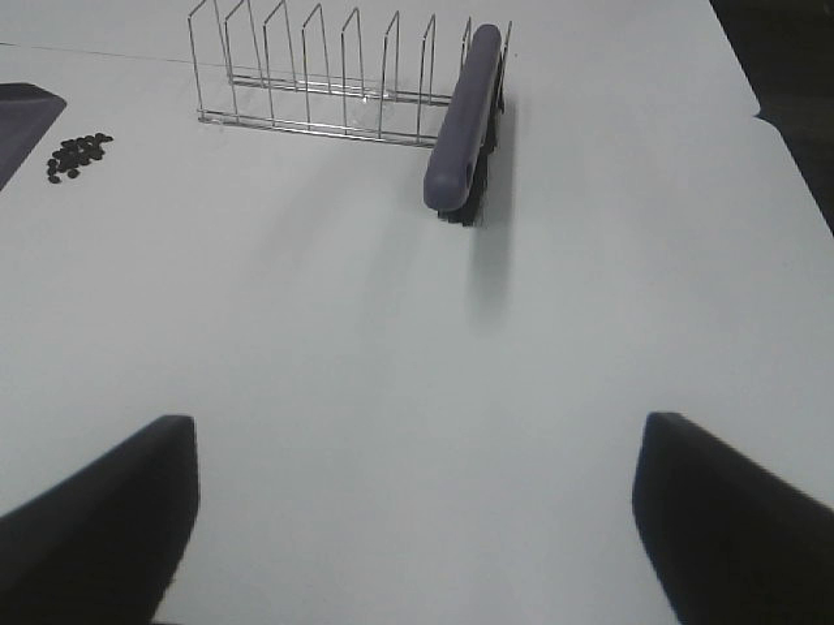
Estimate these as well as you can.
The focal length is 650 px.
<question>Along the gripper frame's vertical axis, how far is the brush at column 463, row 117 from where the gripper points in cm? Positive means down.</question>
<answer>-2.2</answer>
<question>Left or right: where is the brush at column 463, row 117 relative to the jaws?</question>
<answer>right</answer>
<question>How far should the end effector advance along its axis to be level with the brush at column 463, row 117 in cm?</question>
<answer>36.5</answer>
